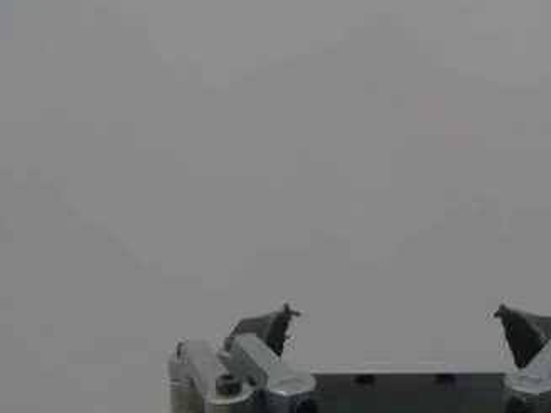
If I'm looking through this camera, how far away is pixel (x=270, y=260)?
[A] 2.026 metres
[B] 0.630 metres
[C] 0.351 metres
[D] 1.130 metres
B
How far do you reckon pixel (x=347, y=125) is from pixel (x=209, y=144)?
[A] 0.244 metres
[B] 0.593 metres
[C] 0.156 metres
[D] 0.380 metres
C
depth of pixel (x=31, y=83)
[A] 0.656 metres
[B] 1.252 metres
A
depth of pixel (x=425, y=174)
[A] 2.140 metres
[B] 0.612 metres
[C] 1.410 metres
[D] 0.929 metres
B
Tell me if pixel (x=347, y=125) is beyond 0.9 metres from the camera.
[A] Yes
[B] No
B
